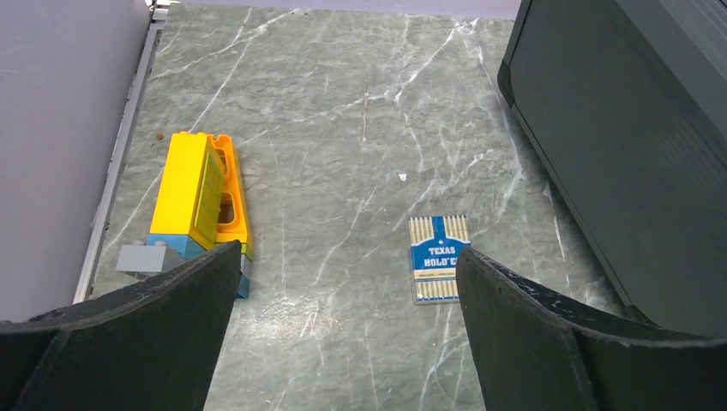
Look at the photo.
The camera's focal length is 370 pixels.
depth of the point at <287, 49>
In centimetres, please. A rough figure will do. Leave out the unit.

50

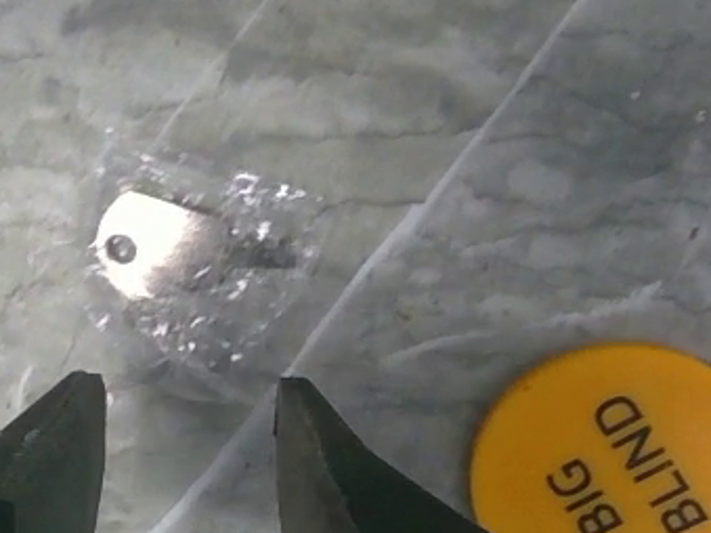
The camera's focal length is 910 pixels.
depth of the point at <422, 401>
In centimetres, please. A rough figure will do. Leave out the unit.

16

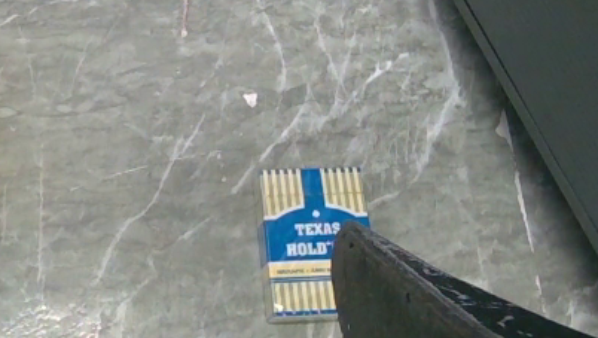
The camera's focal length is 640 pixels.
depth of the point at <171, 268>
In centimetres, please. A rough figure will do. Leave out the unit.

39

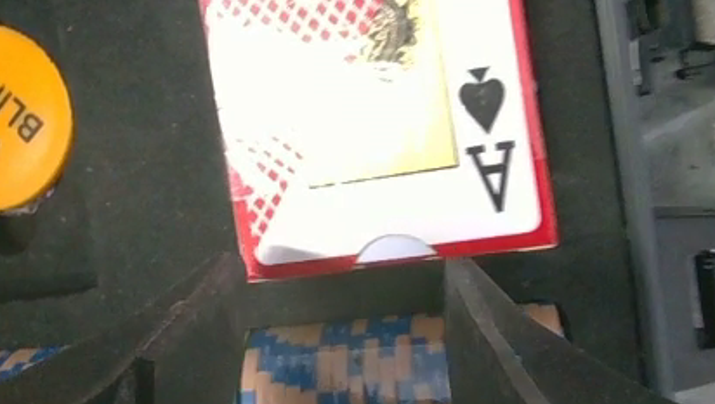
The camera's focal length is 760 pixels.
depth of the point at <521, 351>
In centimetres, please. A rough figure will do. Leave out the unit.

9

